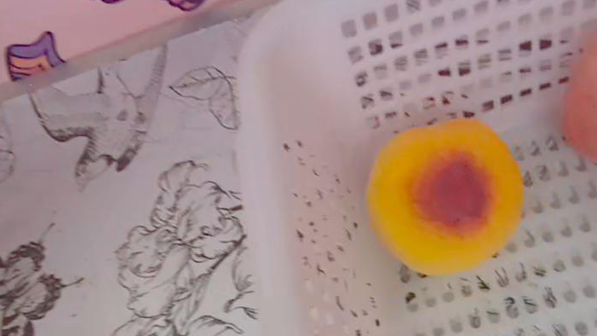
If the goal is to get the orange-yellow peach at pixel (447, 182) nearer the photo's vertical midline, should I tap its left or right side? right
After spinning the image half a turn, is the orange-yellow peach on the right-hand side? no
